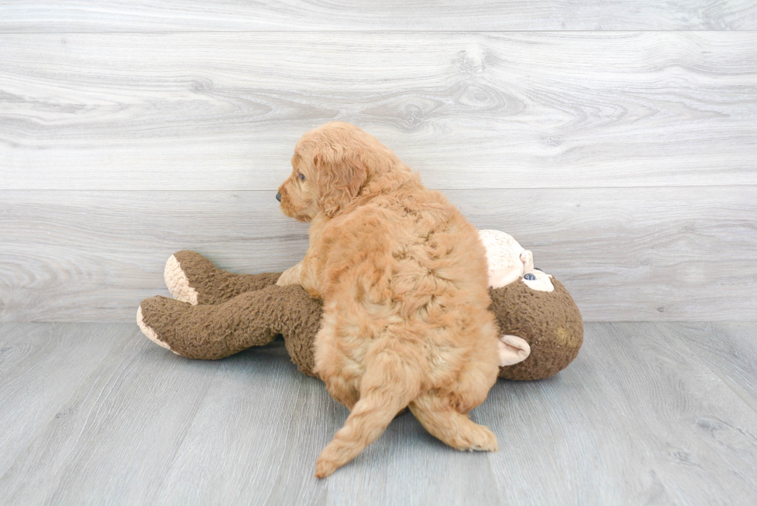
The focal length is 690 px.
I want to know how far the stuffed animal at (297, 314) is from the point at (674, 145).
roughly 0.489 metres
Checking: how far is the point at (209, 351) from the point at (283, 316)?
roughly 0.100 metres
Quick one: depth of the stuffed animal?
roughly 0.727 metres
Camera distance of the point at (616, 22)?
roughly 0.797 metres
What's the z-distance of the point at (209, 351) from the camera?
roughly 0.762 metres
